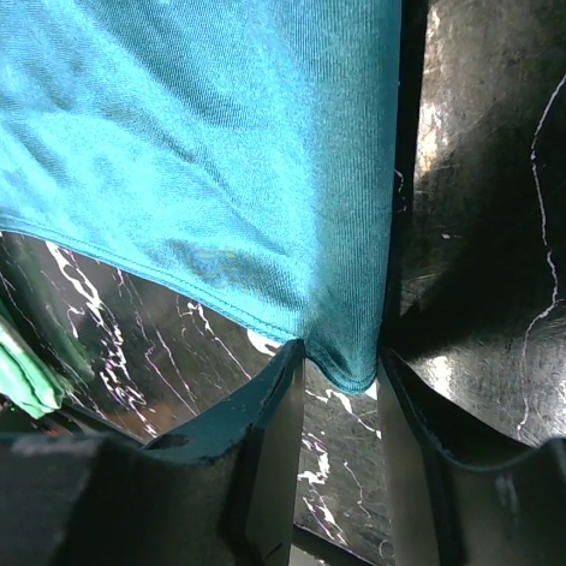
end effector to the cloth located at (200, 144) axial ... 33 millimetres
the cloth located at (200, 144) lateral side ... left
